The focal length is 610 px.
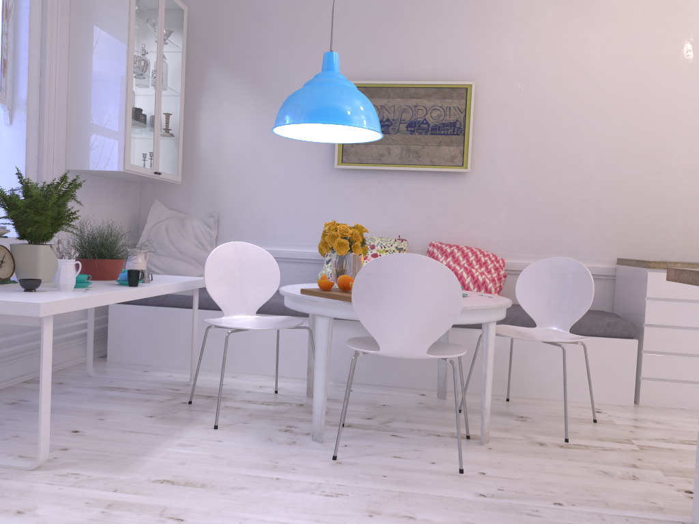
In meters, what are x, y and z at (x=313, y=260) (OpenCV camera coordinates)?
(-0.27, -0.01, 4.50)

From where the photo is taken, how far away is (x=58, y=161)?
3.71m

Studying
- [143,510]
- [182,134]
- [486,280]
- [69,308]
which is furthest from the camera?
[182,134]

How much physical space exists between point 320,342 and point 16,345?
187 centimetres

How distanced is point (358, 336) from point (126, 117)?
1.96 meters

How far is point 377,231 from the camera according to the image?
4.43 m

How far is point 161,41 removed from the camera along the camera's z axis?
410 cm

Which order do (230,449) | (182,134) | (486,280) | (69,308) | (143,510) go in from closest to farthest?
(143,510), (69,308), (230,449), (486,280), (182,134)

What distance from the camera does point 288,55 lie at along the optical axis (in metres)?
4.50

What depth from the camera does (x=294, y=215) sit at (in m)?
4.53

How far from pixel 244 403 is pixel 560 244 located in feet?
8.03

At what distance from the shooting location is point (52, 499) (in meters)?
1.95

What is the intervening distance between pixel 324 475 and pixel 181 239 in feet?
8.84

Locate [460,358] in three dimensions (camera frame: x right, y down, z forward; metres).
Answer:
(0.50, 0.43, 2.70)

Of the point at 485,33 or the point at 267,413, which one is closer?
the point at 267,413

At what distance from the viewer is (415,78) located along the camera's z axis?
436 cm

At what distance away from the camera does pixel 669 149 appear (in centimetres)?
411

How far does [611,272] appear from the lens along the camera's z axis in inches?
164

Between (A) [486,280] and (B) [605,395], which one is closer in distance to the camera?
(B) [605,395]

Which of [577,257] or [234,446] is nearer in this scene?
[234,446]

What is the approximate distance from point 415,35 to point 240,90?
135 centimetres

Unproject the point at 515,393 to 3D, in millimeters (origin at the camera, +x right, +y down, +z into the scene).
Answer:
(985, 779, 3588)

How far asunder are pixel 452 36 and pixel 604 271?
1.96 m
